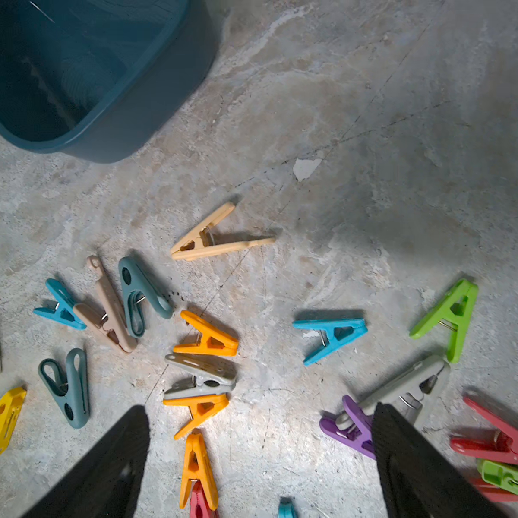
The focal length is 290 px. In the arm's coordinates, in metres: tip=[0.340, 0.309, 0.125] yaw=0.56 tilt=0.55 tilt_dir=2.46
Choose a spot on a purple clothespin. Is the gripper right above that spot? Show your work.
Purple clothespin: at (355, 437)
Where the gripper would land: (285, 342)
Offset right in the picture ≈ 0.046 m
Offset up in the picture ≈ -0.054 m
Picture right, in the arm's axes = (cos(yaw), sin(yaw)) = (cos(0.56), sin(0.56)) = (0.847, 0.531)
Picture up, in the arm's axes = (-sin(yaw), cos(yaw)) = (-0.531, 0.847)
Move = offset right * picture right + offset up * picture up = 0.046 * (0.847, 0.531) + (-0.054) * (-0.531, 0.847) = (0.068, -0.021) m
New position = tip + move = (0.340, 0.309) + (0.068, -0.021) = (0.408, 0.288) m
Length of the move = sqrt(0.068^2 + (-0.021)^2) = 0.071 m
Lined up (within 0.02 m)? 0.071 >= 0.02, so no
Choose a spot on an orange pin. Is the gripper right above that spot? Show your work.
Orange pin: at (217, 342)
Where the gripper would land: (285, 342)
Offset right in the picture ≈ -0.050 m
Offset up in the picture ≈ -0.003 m
Picture right, in the arm's axes = (cos(yaw), sin(yaw)) = (cos(0.56), sin(0.56)) = (0.847, 0.531)
Picture up, in the arm's axes = (-sin(yaw), cos(yaw)) = (-0.531, 0.847)
Move = offset right * picture right + offset up * picture up = -0.050 * (0.847, 0.531) + (-0.003) * (-0.531, 0.847) = (-0.041, -0.029) m
New position = tip + move = (0.340, 0.309) + (-0.041, -0.029) = (0.299, 0.280) m
Length of the move = sqrt((-0.041)^2 + (-0.029)^2) = 0.050 m
Lined up (within 0.02 m)? 0.050 >= 0.02, so no
